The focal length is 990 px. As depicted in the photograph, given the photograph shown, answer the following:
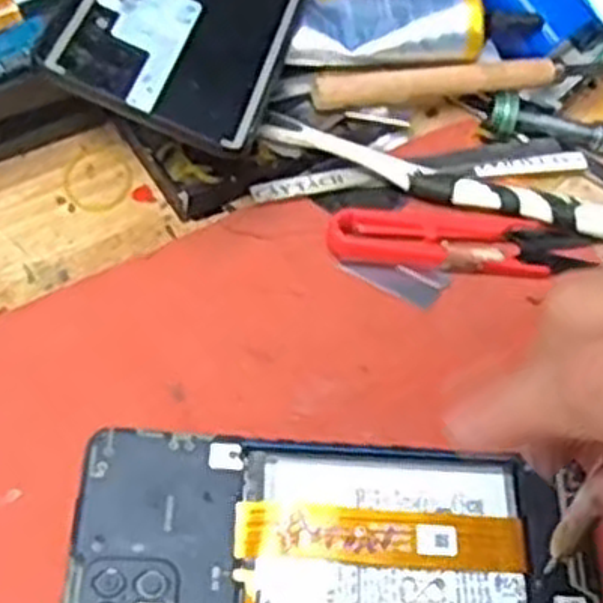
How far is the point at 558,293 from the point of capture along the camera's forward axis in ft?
0.75

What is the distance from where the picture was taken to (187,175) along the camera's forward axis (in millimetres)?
373

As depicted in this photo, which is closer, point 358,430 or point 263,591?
point 263,591

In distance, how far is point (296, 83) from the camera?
394 millimetres

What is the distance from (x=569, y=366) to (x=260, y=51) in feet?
0.66

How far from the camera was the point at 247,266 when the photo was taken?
0.36 m

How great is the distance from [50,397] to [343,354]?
99mm

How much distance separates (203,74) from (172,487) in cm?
14.4

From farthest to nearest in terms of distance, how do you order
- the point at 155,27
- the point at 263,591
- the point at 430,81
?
1. the point at 430,81
2. the point at 155,27
3. the point at 263,591

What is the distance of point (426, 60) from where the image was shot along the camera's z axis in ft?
1.29

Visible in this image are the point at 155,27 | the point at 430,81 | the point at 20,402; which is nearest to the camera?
the point at 20,402

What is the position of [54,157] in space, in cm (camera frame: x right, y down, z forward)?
(-9.3, -5.4, 38.3)

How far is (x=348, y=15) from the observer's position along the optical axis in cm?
40.0

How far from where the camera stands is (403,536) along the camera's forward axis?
0.30 meters

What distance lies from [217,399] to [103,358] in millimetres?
40

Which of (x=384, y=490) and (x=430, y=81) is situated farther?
(x=430, y=81)

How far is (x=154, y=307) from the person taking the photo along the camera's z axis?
0.35 meters

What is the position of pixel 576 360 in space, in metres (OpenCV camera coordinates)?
(0.061, 0.013, 0.216)

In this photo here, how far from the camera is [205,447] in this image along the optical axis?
0.31 metres

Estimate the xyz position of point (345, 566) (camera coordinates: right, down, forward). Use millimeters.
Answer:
(13, 79, 293)

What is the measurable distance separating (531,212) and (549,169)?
0.03 meters

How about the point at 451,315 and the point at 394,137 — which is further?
the point at 394,137

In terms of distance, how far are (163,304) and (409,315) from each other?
0.286 feet
